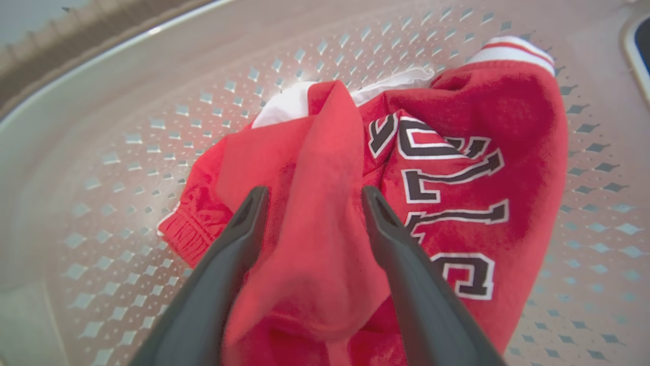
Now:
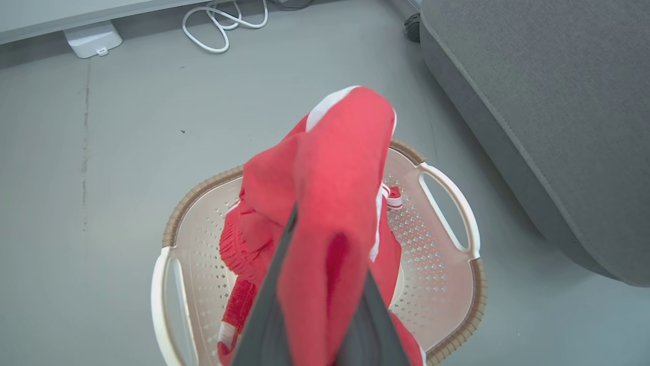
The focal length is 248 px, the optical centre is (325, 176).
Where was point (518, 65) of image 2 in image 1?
out of view
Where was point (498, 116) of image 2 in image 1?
out of view
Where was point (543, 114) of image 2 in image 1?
out of view
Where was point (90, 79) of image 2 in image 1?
out of view
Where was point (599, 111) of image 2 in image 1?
out of view
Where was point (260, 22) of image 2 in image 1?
out of view
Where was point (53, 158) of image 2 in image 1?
out of view
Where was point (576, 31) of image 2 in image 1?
out of view
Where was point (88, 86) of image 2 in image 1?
out of view
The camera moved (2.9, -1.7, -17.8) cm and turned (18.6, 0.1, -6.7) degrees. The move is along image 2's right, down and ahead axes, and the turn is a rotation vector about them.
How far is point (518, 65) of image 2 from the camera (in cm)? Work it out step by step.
Same point in image 1: out of view, so can't triangulate
Depth ~ 32.5 cm
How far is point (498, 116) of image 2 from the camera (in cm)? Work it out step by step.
Same point in image 1: out of view, so can't triangulate
Depth ~ 37.1 cm
